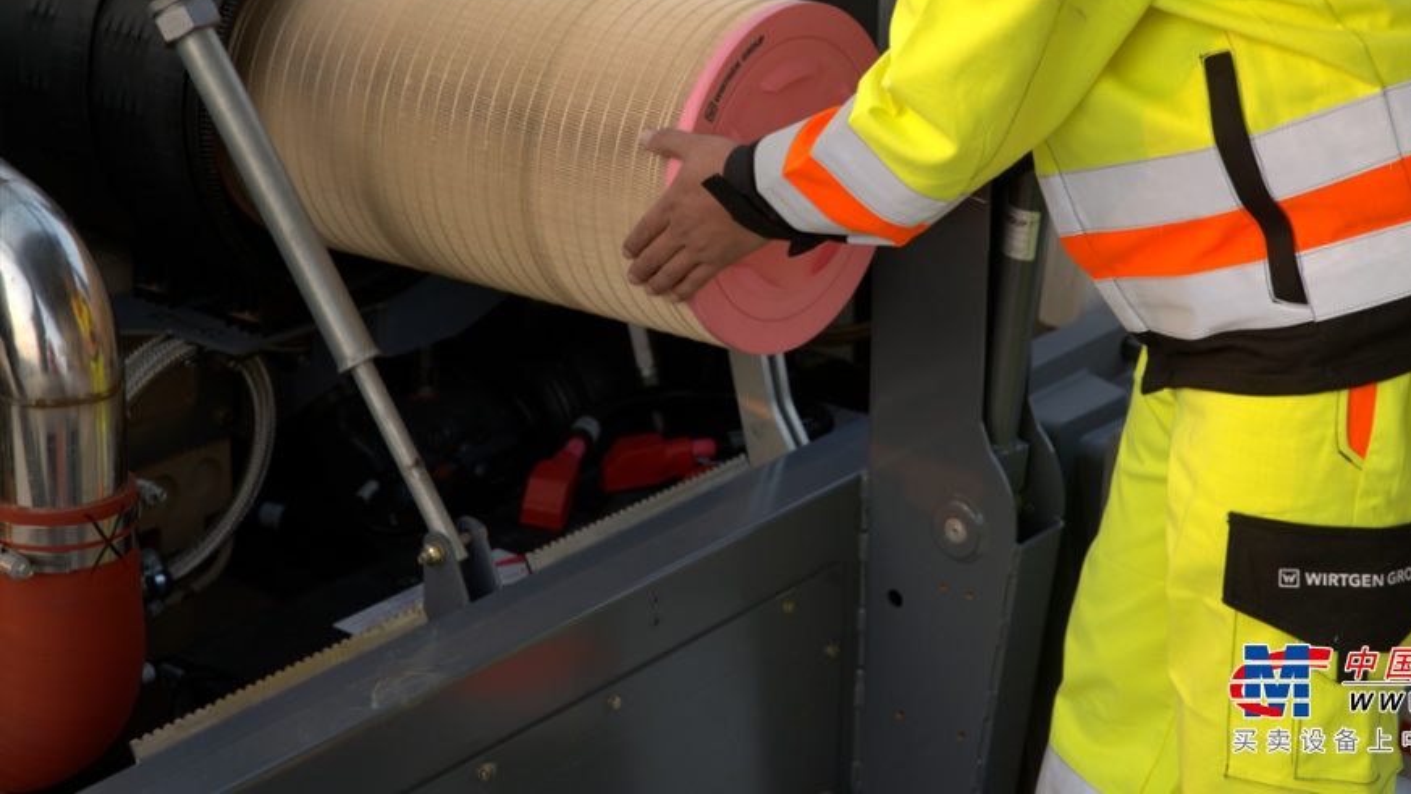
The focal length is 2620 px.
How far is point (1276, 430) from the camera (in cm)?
176.6
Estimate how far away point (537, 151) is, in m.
1.909
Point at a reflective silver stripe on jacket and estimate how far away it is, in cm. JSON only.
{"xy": [1293, 152], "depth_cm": 172.6}
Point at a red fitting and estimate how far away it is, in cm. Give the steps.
Location: (650, 461)
Endpoints: (598, 471), (716, 447)
Span in pixels = √((716 - 598)² + (471 - 447)²) = 120 px
Physical span ≈ 10.6 cm
Distance = focal length · physical span / span in pixels = 2620 · 10.6 / 120 = 231.4 cm
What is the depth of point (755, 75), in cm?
189.4
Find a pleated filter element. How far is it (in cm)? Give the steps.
Location: (534, 114)
Endpoints: (230, 39), (867, 253)
Span in pixels = √((867 - 230)² + (253 - 39)²) = 672 px
Physical span ≈ 50.1 cm
Distance = focal length · physical span / span in pixels = 2620 · 50.1 / 672 = 195.3 cm
